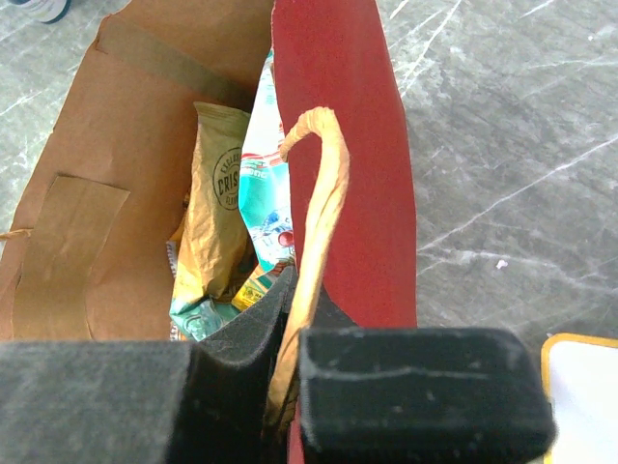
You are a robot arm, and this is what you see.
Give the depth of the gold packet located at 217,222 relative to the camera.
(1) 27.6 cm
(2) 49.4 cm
(1) 27.6 cm
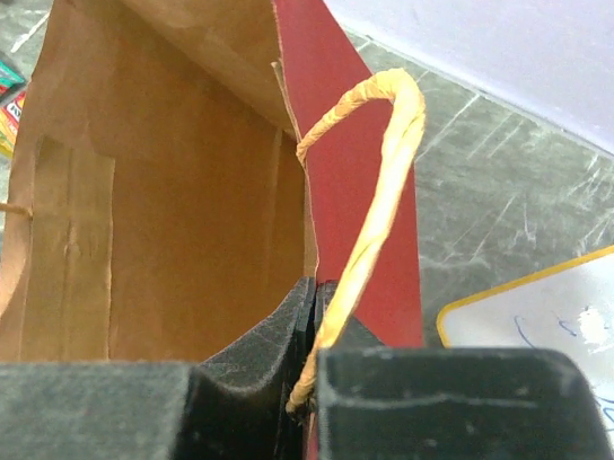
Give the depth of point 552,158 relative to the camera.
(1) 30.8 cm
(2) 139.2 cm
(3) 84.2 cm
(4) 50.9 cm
(4) 50.9 cm
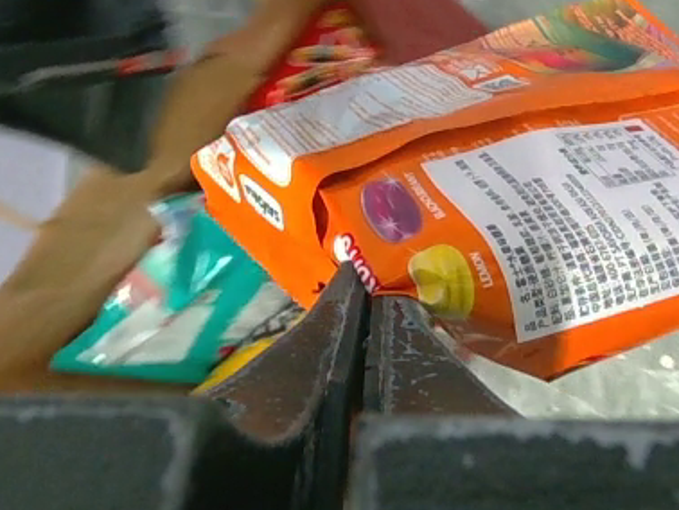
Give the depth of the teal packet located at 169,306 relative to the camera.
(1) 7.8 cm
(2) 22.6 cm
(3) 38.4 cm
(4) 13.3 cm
(3) 38.4 cm
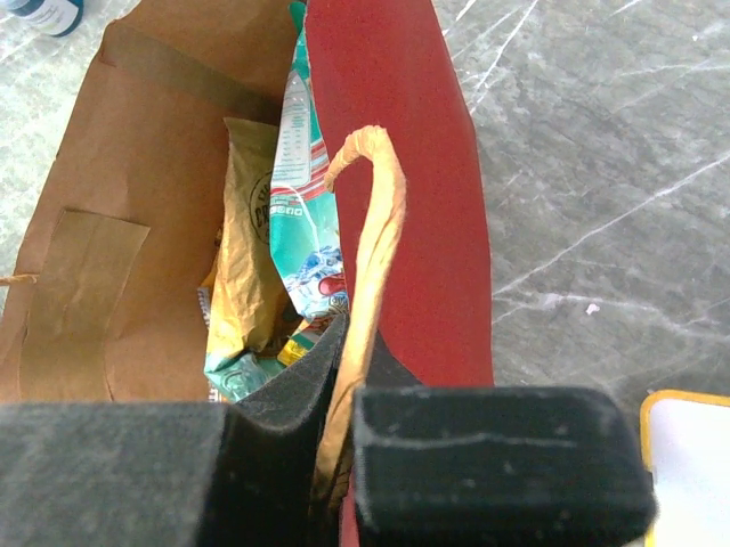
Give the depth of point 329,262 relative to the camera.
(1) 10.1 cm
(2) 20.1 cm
(2) 20.1 cm
